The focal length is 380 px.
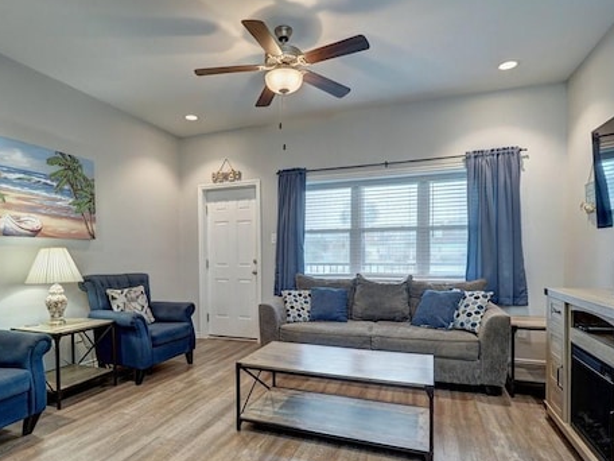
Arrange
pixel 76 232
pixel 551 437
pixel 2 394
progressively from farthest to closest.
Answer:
pixel 76 232 → pixel 551 437 → pixel 2 394

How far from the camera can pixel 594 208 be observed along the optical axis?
3246mm

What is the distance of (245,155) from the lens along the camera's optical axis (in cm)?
498

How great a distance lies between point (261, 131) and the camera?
16.2 ft

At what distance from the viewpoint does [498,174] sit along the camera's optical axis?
4.00 meters

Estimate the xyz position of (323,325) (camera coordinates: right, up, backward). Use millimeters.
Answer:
(154, -946, -3672)

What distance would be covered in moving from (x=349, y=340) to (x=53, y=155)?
323 cm

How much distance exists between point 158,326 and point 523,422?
3085mm

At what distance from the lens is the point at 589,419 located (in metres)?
2.10

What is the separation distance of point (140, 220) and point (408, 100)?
3349 millimetres

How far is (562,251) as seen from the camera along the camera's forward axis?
3912mm

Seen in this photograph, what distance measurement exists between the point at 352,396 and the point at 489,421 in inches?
38.0

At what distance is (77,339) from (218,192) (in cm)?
252

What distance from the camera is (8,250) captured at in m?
2.99

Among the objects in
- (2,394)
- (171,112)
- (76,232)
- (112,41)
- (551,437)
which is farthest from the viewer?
(171,112)

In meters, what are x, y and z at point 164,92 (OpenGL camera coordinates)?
(-1.44, 1.37, -3.86)

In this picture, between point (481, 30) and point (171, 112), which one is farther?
point (171, 112)

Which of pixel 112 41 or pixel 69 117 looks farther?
pixel 69 117

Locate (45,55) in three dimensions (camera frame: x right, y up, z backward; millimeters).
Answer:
(-2165, 1421, -3118)

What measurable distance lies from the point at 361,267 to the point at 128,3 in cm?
329

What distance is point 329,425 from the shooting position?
2312 mm

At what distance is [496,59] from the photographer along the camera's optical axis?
3497 millimetres
